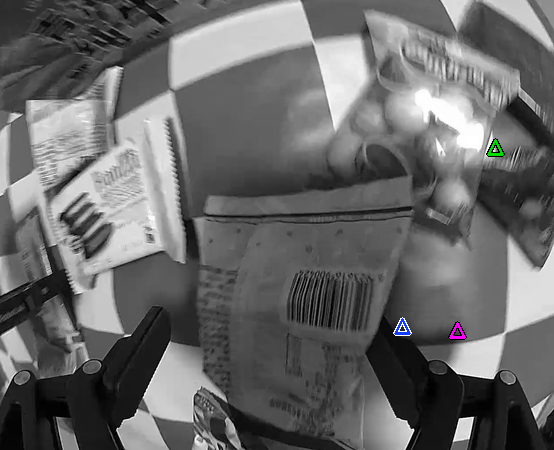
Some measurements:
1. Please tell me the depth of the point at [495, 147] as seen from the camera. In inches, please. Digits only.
3.7
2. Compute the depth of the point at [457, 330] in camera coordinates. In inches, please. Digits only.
4.1
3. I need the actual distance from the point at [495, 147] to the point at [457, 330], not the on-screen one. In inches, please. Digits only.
3.4
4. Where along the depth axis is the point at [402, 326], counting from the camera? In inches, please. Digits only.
4.3
